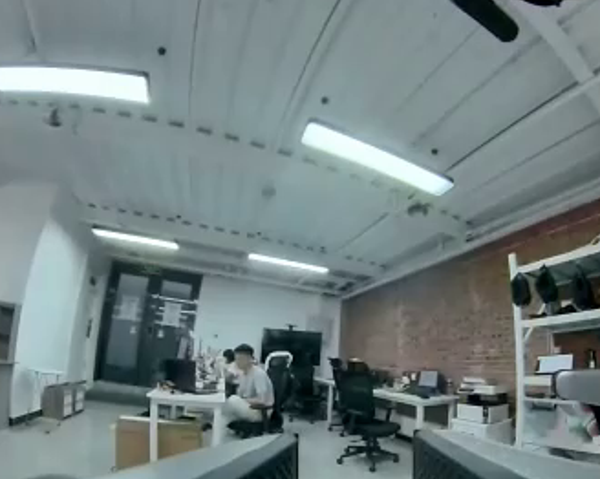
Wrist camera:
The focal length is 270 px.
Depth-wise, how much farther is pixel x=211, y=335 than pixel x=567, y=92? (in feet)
Roughly 12.6 feet.
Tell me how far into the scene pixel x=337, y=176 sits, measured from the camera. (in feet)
Roughly 9.4 feet.
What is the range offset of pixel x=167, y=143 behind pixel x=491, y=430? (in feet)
Roughly 2.8 feet.
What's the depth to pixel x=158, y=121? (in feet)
Roughly 8.1 feet.
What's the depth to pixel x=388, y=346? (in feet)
Roughly 14.2 feet.
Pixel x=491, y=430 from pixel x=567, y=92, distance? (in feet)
Roughly 9.1 feet.
